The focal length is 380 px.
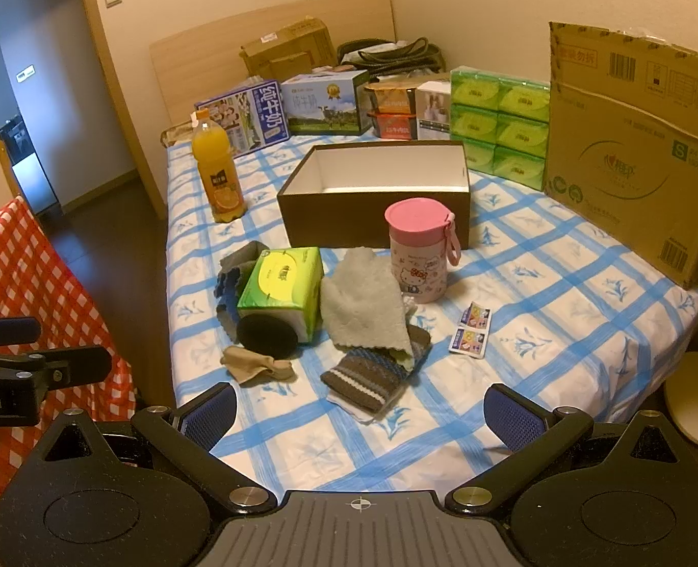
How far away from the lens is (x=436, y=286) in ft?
1.87

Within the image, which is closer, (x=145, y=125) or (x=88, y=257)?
(x=145, y=125)

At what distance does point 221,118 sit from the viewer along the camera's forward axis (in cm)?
111.3

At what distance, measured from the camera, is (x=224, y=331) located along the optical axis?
59.7cm

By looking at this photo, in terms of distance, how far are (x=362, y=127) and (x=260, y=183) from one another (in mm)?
415

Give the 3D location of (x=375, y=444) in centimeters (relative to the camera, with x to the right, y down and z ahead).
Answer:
(3.0, 18.8, 41.6)

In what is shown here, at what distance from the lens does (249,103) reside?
1131mm

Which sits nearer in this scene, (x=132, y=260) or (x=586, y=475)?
(x=586, y=475)

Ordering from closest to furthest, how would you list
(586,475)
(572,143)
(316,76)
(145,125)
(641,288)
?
(586,475) < (641,288) < (572,143) < (316,76) < (145,125)

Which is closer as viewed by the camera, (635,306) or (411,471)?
(411,471)

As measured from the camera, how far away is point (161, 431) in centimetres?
8.4

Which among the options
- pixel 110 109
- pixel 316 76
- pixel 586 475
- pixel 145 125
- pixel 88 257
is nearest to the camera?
pixel 586 475

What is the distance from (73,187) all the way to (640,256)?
11.917ft

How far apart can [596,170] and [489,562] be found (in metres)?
0.77

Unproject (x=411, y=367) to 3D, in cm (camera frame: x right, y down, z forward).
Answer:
(7.7, 10.4, 45.9)

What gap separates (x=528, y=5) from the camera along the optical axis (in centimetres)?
102.8

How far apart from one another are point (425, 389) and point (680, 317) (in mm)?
473

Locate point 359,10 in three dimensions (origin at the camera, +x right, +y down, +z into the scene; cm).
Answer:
(4.4, -153.7, 174.3)

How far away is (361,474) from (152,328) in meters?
1.30

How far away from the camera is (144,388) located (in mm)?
1179

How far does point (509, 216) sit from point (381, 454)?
0.55m

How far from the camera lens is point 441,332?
0.53 m

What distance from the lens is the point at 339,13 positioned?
5.631 feet
